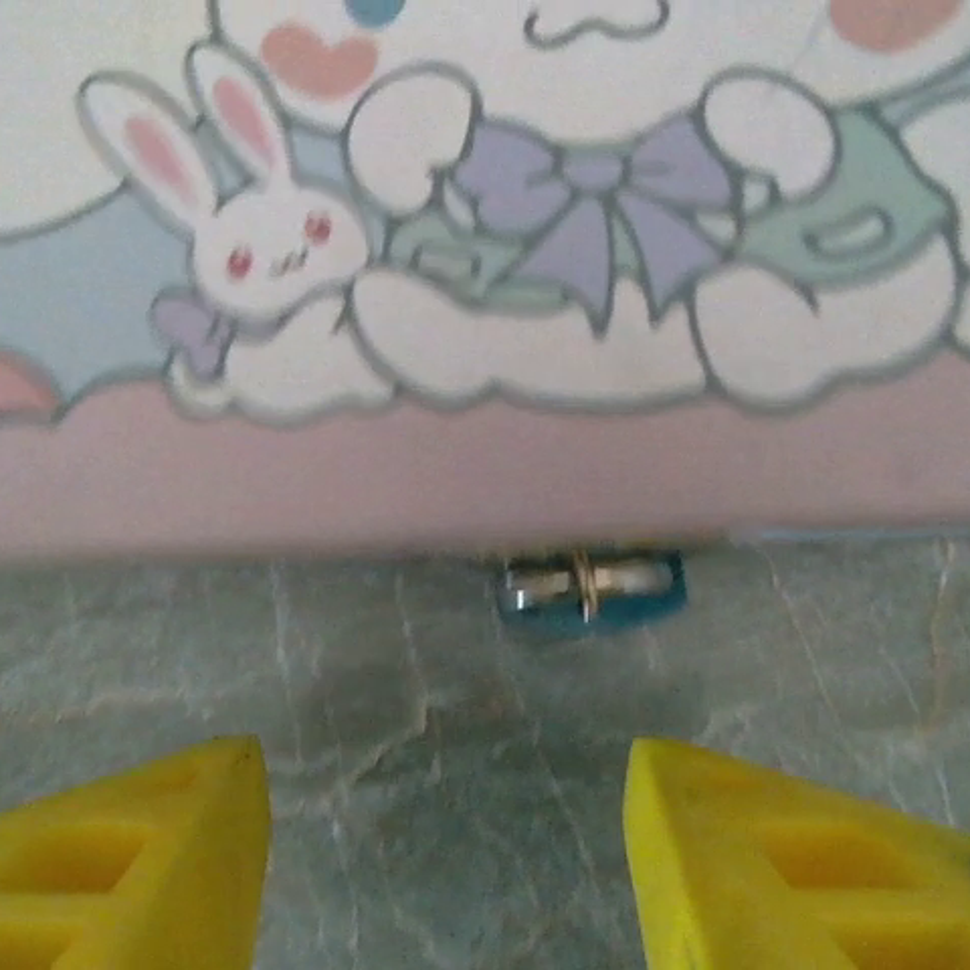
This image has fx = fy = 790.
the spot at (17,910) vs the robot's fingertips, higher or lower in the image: Lower.
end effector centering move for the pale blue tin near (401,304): 0.4 cm left and 5.8 cm up.
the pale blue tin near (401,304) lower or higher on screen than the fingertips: Higher.
